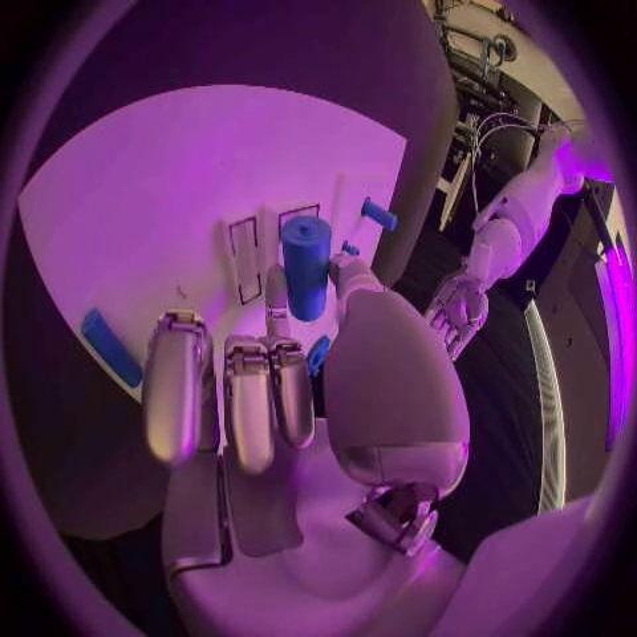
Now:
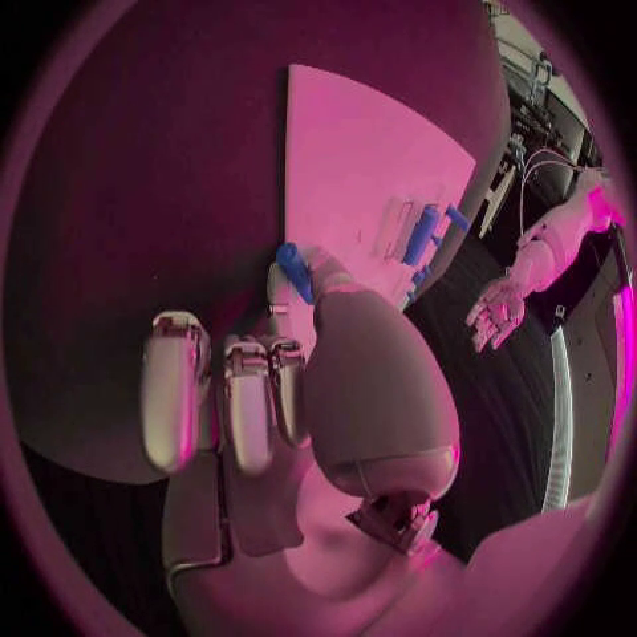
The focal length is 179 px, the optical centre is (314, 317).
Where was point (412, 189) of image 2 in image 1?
[264, 194]
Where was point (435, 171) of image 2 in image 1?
[316, 157]
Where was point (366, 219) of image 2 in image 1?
[185, 265]
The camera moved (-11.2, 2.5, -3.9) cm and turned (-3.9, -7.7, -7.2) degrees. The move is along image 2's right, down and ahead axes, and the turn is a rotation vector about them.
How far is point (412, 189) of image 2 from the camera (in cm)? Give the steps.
In image 1: (264, 194)
Lens distortion: too large to triangulate
Estimated depth ≈ 15.2 cm
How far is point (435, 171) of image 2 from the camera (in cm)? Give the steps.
In image 1: (316, 157)
Lens distortion: too large to triangulate
Estimated depth ≈ 15.6 cm
